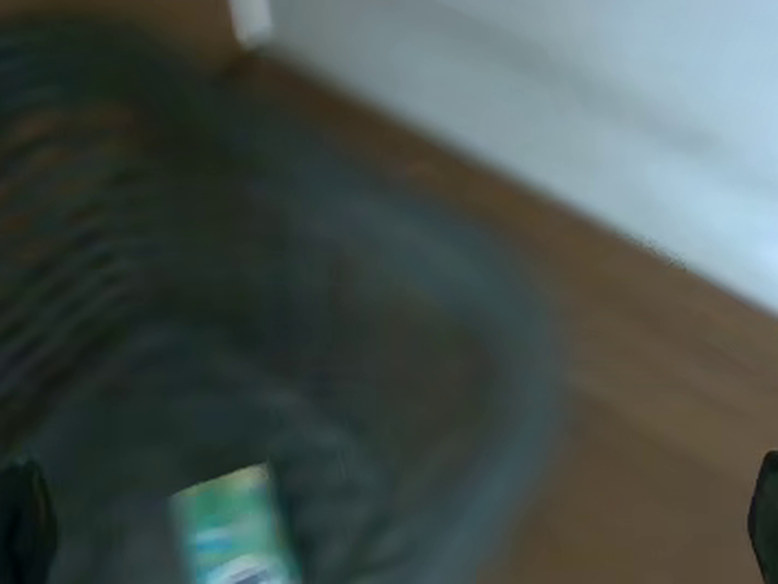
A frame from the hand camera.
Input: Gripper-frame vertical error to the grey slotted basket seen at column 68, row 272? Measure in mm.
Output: You'd move 132 mm down.
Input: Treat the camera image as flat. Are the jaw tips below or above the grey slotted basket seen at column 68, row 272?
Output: In the camera image, the jaw tips are below the grey slotted basket seen at column 68, row 272.
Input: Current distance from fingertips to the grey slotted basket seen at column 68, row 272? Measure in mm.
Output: 394 mm from the fingertips.
